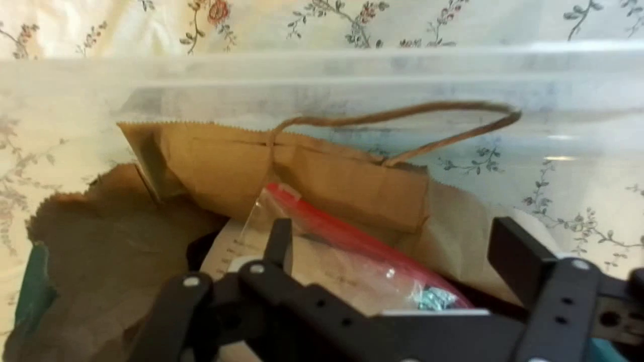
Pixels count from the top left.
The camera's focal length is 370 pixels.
- i need the depth for pixel column 334, row 305
A rough figure will do. Spell it out.
- ninety-one millimetres
- Depth estimate for pixel column 144, row 68, please. A rough figure will do. Spell it out.
- three hundred seventy-nine millimetres
- What is the distance between pixel column 334, row 305 and pixel column 34, row 336, measured point to point? A rough figure will do. Spell it out.
- one hundred sixty-one millimetres
- So which is further, pixel column 61, row 78 or pixel column 34, row 336?
- pixel column 61, row 78
- Looking at this photo, is pixel column 175, row 268 or pixel column 44, row 167 farther from where the picture was taken?
- pixel column 44, row 167
- What's the depth to pixel column 349, row 225? A rough figure will do. Spell it out.
- two hundred fourteen millimetres
- Measure how far pixel column 61, row 78 and pixel column 144, row 68 are from each other. A rough figure will do. Spell it out.
- ninety-four millimetres
